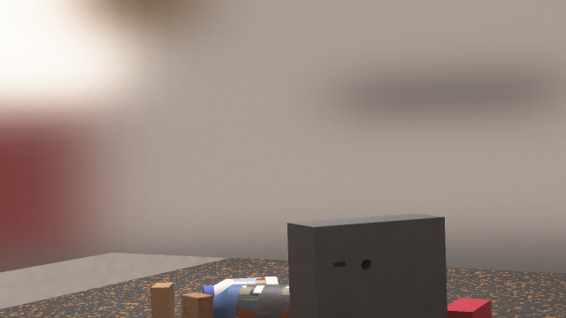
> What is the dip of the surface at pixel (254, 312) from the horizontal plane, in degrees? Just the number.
76
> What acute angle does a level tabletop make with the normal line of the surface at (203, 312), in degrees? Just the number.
0
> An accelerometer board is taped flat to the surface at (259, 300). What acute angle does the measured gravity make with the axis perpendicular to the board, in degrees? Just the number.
53
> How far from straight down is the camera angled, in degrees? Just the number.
89
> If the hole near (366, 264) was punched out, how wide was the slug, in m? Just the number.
0.01
